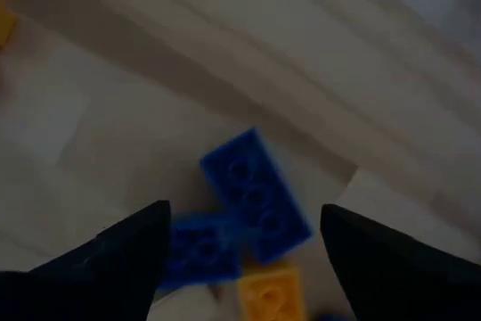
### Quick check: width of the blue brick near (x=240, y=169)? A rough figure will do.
I'd estimate 32mm.

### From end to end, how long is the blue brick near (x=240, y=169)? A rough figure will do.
It's 67mm long.

